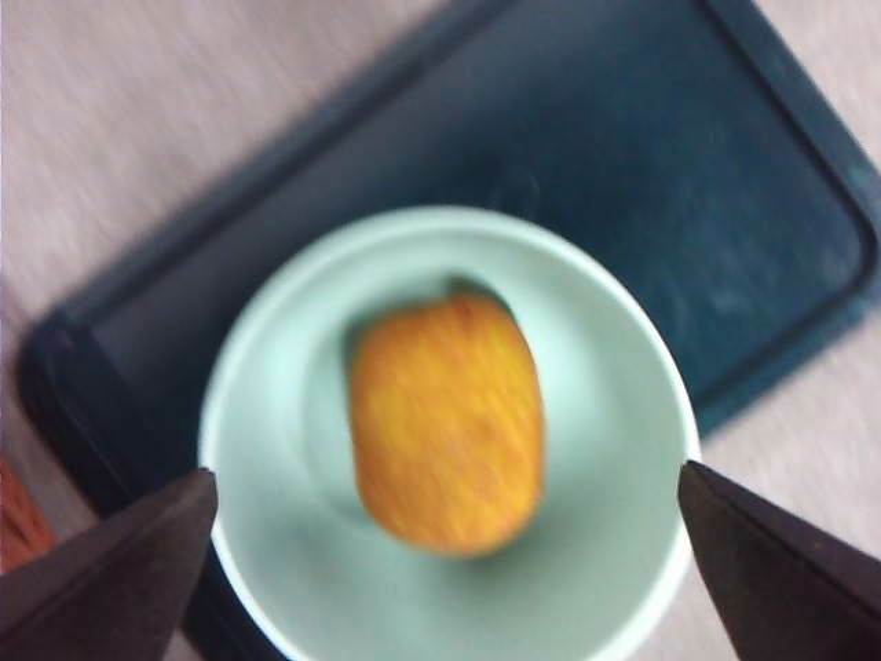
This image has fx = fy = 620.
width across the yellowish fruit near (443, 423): 5.5cm
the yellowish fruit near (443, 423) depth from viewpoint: 17.0cm
